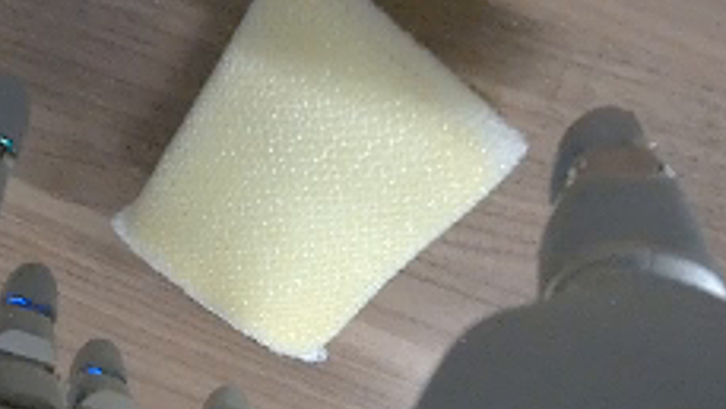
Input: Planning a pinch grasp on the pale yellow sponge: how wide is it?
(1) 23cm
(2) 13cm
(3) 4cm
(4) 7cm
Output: 4
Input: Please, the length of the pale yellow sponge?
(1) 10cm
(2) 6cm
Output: 1
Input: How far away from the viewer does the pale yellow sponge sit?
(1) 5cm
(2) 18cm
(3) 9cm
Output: 2
